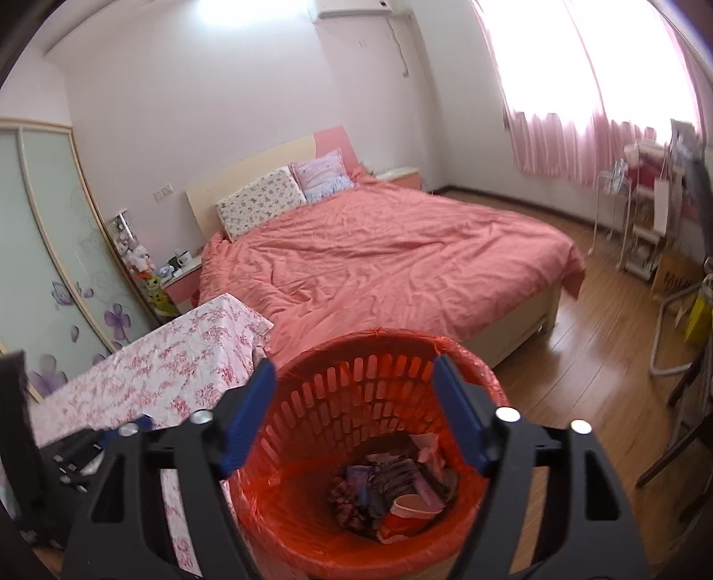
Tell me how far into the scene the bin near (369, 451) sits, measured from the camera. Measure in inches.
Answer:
About 16.6 in
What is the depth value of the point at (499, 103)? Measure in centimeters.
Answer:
About 173.8 cm
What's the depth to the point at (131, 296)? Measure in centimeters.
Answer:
About 183.2 cm
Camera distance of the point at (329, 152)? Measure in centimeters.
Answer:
About 216.6 cm
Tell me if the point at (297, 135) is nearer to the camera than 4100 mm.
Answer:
Yes
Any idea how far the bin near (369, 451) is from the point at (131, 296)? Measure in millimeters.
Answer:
About 2460 mm
